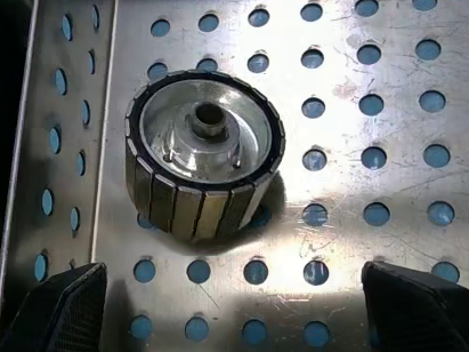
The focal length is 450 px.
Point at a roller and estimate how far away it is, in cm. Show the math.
Pixel: (204, 151)
Endpoints: (156, 225), (236, 79)
Size in pixels = √((236 − 156)² + (225 − 79)²) = 166 px
Real size ≈ 4.1 cm
Depth = focal length × real size ÷ size in pixels = 450 × 4.1 ÷ 166 = 11.1 cm
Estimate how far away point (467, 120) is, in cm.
12.1
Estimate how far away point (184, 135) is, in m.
0.102
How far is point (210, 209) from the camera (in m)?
0.104
